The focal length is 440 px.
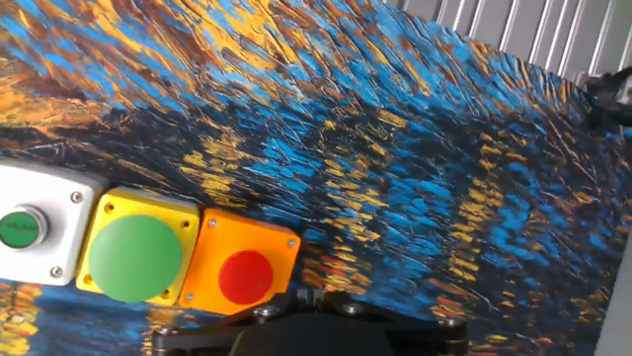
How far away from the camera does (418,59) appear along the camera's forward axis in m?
0.445

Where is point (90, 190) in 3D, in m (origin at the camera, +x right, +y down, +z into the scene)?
(-0.157, 0.011, 0.308)

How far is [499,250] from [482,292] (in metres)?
0.048

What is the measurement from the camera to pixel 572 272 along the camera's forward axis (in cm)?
51.5

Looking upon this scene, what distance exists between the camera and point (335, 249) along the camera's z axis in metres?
0.433

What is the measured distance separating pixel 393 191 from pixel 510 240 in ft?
0.495

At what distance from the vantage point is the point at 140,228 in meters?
0.308

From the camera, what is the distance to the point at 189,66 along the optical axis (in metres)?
0.387

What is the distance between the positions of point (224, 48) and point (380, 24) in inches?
5.97

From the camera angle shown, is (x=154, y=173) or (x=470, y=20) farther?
(x=470, y=20)

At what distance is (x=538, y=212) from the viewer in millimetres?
496

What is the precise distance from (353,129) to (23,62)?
28.1 centimetres

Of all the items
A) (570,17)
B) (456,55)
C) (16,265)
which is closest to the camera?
(16,265)

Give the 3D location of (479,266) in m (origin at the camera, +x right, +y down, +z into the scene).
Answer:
(0.172, 0.099, 0.480)

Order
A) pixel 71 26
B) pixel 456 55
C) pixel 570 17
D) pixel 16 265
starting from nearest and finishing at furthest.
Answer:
pixel 16 265
pixel 71 26
pixel 456 55
pixel 570 17

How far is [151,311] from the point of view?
1.276ft

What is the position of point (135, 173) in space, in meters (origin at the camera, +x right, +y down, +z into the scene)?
(-0.156, -0.001, 0.380)

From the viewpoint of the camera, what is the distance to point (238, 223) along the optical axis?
13.48 inches

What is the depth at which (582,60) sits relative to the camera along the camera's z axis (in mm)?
499

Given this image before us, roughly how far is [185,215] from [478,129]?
309 millimetres

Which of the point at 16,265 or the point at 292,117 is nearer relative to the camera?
the point at 16,265

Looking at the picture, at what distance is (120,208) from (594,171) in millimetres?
498

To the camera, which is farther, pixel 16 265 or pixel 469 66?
pixel 469 66
